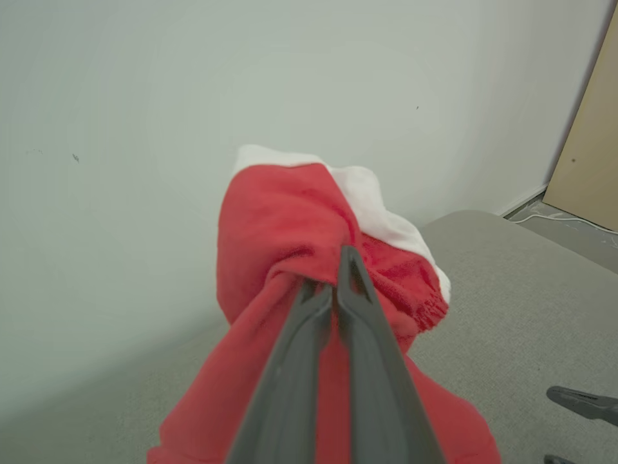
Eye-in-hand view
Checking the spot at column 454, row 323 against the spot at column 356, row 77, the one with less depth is the spot at column 454, row 323.
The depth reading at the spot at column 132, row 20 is 32.5 cm.
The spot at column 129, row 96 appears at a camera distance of 35.5 cm.
